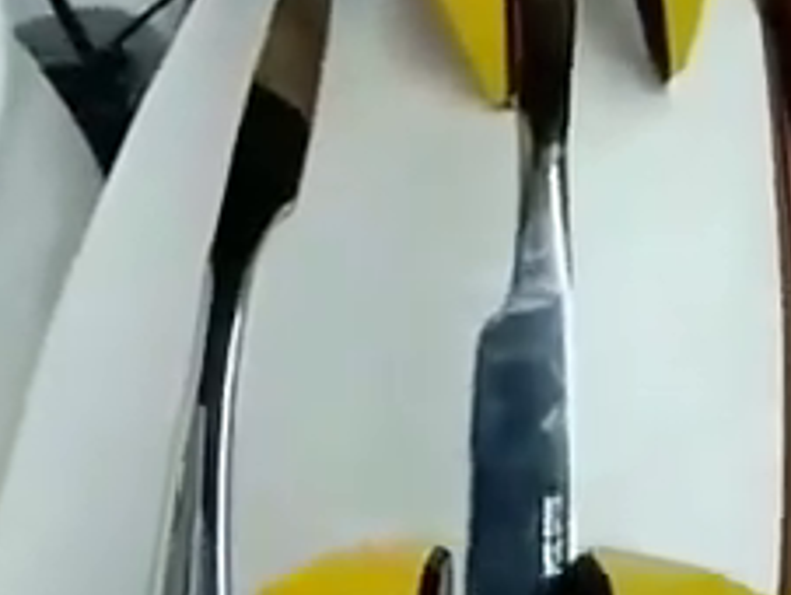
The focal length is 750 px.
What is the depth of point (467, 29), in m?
0.175
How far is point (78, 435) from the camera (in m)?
0.134
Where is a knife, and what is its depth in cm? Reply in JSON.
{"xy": [516, 442], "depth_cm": 14.1}
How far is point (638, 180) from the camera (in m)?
0.180
